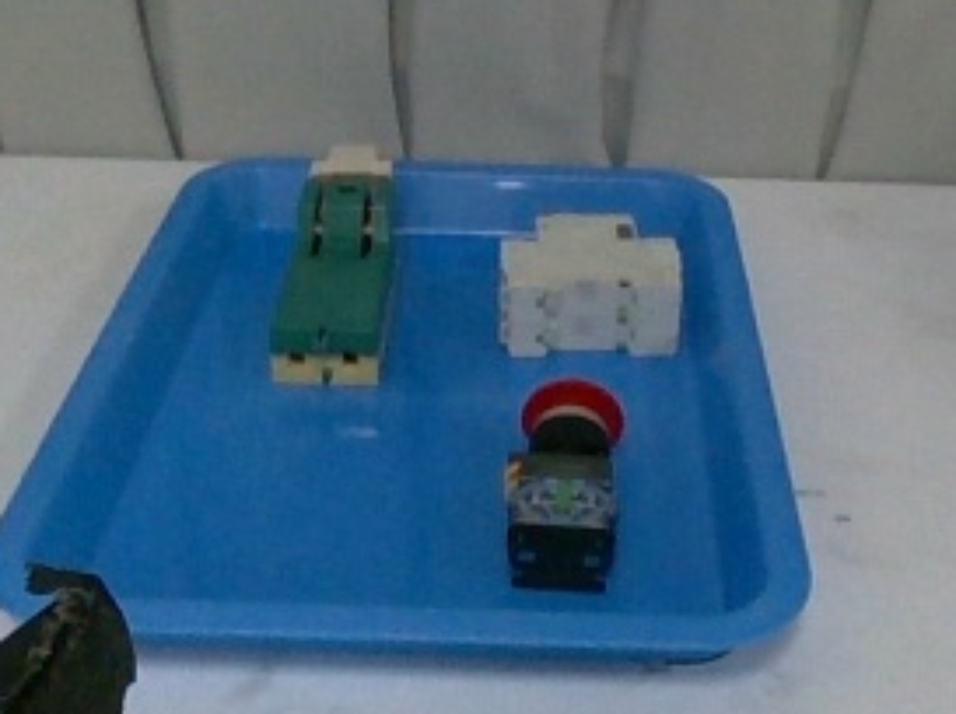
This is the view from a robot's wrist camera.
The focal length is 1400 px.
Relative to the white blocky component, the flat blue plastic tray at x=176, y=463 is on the left in the image.
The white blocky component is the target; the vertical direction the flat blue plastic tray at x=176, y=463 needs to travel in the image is up.
